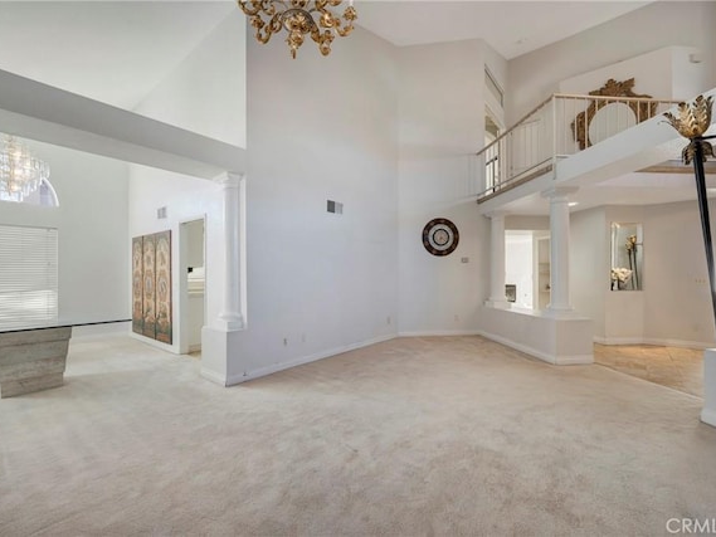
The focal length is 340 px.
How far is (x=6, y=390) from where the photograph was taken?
349 cm

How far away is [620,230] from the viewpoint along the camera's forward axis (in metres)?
6.66

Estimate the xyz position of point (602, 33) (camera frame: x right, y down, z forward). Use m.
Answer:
(4.65, -4.49, 6.62)

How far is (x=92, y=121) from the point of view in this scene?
272 centimetres

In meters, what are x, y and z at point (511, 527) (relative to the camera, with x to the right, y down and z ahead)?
(0.75, 1.26, 1.68)

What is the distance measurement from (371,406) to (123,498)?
6.34ft

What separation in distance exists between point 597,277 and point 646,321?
114cm

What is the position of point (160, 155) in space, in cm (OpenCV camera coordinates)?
(-190, -109, 328)

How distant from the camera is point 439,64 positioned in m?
6.84

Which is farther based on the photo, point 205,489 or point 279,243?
point 279,243

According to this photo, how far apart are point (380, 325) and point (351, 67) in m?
4.41

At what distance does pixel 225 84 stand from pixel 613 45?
707cm

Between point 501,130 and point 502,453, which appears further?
point 501,130

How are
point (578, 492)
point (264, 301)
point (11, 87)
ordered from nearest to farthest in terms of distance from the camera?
point (578, 492) → point (11, 87) → point (264, 301)

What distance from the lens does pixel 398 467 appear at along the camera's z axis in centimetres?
219

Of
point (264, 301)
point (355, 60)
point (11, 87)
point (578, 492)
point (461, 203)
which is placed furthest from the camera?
point (461, 203)

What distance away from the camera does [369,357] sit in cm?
501

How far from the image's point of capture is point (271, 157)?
4.33 metres

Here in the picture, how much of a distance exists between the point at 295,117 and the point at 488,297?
4.77 m

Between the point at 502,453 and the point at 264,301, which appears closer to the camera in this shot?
the point at 502,453

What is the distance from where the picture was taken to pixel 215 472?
213cm

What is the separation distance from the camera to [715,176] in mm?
4617

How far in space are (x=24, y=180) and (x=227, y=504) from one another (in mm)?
5628
